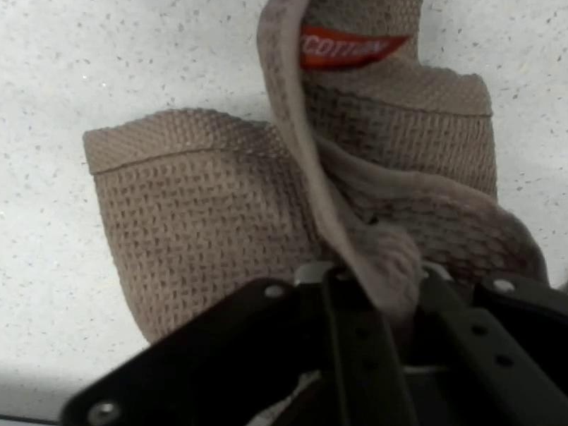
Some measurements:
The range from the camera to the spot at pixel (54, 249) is 32 centimeters.
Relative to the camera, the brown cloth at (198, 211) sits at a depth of 16 centimeters.
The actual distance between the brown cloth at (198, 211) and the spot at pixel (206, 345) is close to 7 centimeters.
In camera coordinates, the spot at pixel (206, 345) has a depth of 10 centimeters.
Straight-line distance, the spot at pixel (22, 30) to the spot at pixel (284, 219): 17 centimeters.
